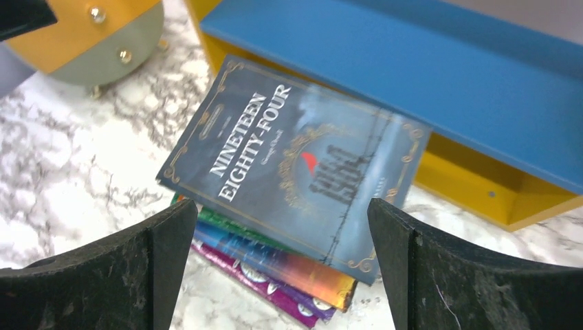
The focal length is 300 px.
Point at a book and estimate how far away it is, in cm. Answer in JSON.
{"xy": [290, 151], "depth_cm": 26.8}
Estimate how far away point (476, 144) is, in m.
0.313
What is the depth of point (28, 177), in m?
0.473
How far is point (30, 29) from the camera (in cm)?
15.6
